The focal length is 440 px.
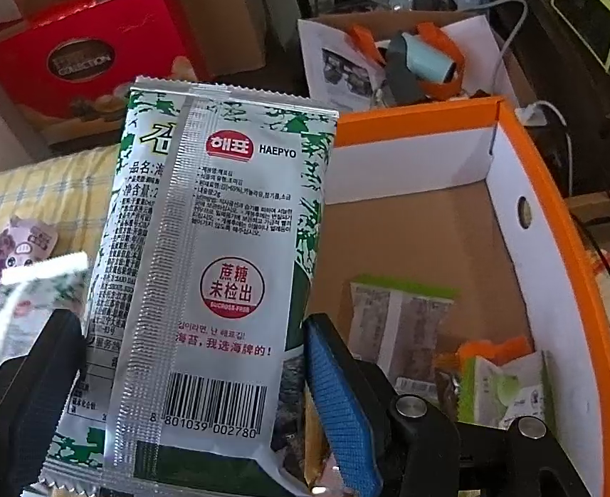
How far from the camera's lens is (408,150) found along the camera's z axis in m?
0.277

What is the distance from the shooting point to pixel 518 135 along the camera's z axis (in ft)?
0.783

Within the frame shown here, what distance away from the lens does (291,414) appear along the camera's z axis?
4.19 inches

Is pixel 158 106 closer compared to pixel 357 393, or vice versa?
pixel 357 393

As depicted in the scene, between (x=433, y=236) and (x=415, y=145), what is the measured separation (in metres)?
0.062

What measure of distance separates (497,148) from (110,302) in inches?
10.21

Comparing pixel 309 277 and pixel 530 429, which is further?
pixel 309 277

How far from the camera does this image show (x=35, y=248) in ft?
0.991

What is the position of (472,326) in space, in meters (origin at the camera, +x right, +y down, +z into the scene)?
(0.106, 0.049, 0.255)

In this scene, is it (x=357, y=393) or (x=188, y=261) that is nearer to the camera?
(x=357, y=393)

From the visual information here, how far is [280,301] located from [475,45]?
698 millimetres

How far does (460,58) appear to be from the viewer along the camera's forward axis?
0.628 meters

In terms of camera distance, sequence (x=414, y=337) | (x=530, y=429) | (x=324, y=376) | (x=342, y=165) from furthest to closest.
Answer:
(x=342, y=165), (x=414, y=337), (x=324, y=376), (x=530, y=429)

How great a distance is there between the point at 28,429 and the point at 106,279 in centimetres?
5.0

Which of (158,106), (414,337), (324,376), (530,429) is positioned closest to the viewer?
(530,429)

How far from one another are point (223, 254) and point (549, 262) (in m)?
0.194

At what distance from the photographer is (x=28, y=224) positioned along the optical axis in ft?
1.010

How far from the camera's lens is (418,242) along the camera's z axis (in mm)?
291

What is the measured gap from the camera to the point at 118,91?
23.99 inches

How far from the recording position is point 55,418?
81 millimetres

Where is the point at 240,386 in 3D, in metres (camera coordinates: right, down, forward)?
(-0.015, 0.035, 0.105)

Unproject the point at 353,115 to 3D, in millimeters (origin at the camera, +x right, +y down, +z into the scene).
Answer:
(32, -79, 257)

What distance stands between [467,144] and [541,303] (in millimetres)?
113
